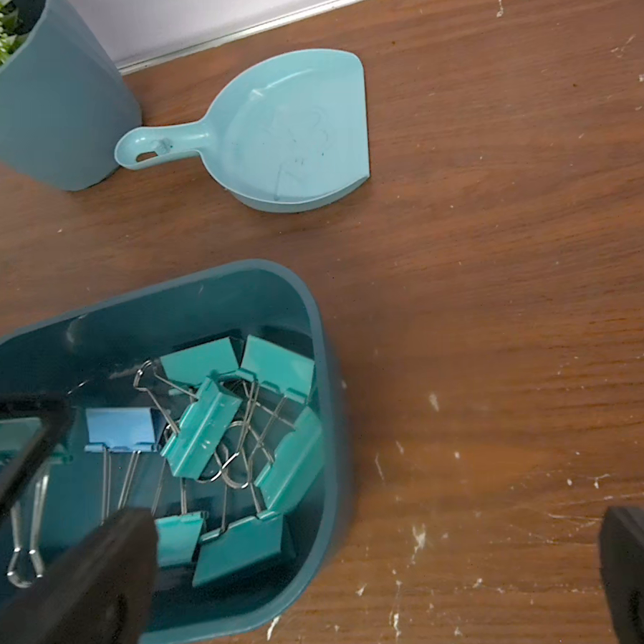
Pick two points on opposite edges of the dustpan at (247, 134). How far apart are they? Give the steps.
Actual size ≈ 21.0 cm
Edge pixels: (117, 143), (366, 126)
Size in the image = sqrt((366 - 117)^2 + (143 - 126)^2) = 250 px
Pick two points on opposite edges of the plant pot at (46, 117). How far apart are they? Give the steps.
Actual size ≈ 12.1 cm
Edge pixels: (6, 164), (83, 22)
Size in the image = sqrt((83 - 6)^2 + (164 - 22)^2) = 162 px
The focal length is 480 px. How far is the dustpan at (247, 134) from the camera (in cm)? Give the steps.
Depth = focal length * actual size / size in the image = 480 * 21.0 / 250 = 40.3 cm
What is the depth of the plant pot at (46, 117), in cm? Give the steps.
Depth = focal length * actual size / size in the image = 480 * 12.1 / 162 = 35.9 cm
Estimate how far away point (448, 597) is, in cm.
24.2
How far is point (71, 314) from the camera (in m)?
0.30
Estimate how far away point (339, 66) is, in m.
0.42
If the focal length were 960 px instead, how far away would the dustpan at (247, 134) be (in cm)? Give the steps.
Depth = focal length * actual size / size in the image = 960 * 21.0 / 250 = 80.6 cm
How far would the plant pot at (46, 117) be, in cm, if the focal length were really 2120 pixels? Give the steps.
Depth = focal length * actual size / size in the image = 2120 * 12.1 / 162 = 158.3 cm
